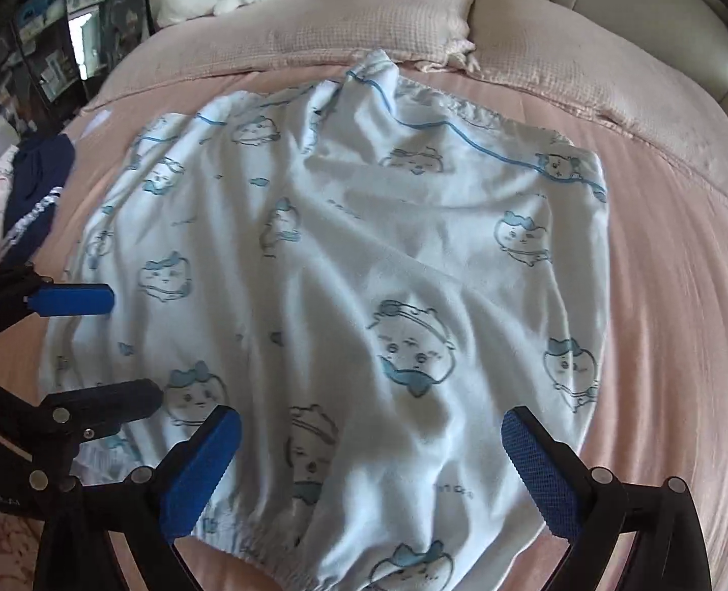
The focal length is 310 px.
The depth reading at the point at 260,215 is 18 centimeters.
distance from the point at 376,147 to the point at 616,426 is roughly 22 centimeters
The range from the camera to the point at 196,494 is 6 centimeters.
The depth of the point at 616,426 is 11 centimeters.
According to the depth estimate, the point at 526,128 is 21 centimeters from the camera.
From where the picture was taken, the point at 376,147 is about 20 centimeters away.
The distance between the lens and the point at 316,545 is 10 centimeters.
